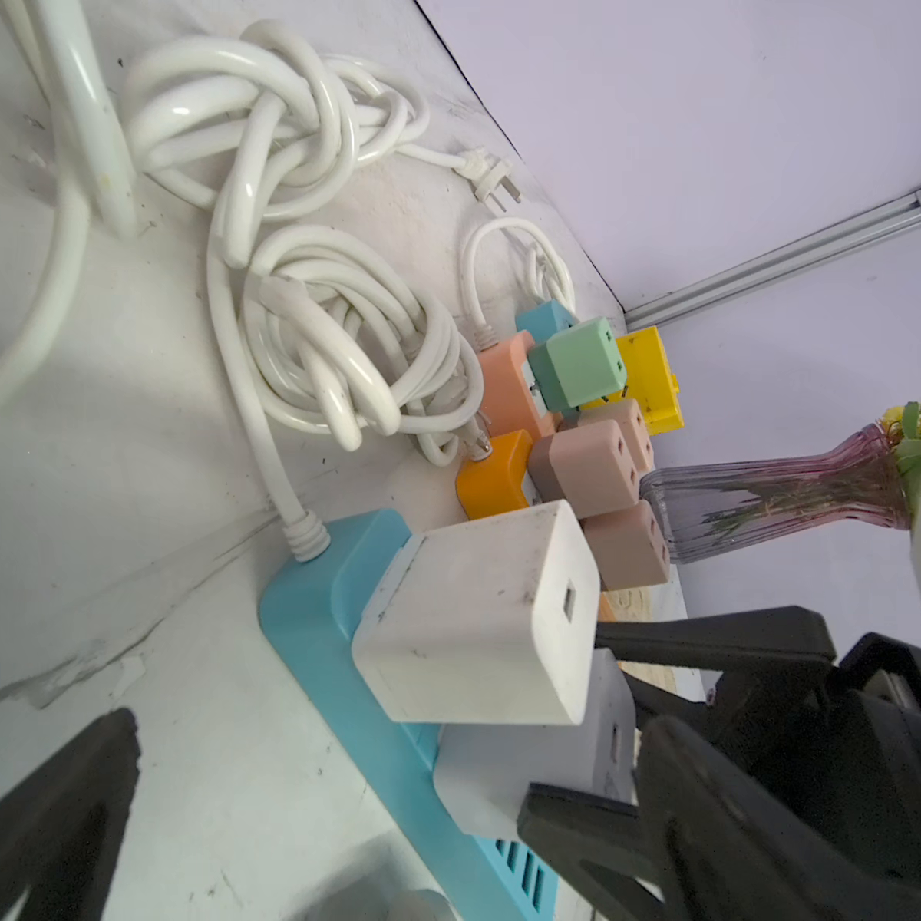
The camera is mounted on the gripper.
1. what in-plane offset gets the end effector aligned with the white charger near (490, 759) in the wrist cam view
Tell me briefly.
The move is 0.029 m to the right and 0.058 m down.
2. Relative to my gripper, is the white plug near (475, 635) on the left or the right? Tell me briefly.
I'm going with right.
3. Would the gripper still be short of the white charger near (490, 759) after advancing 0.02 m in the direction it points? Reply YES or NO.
YES.
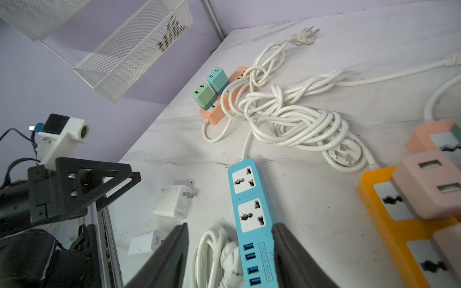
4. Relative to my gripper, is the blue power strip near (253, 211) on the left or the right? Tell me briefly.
I'm going with right.
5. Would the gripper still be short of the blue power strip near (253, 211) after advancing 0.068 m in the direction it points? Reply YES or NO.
YES.
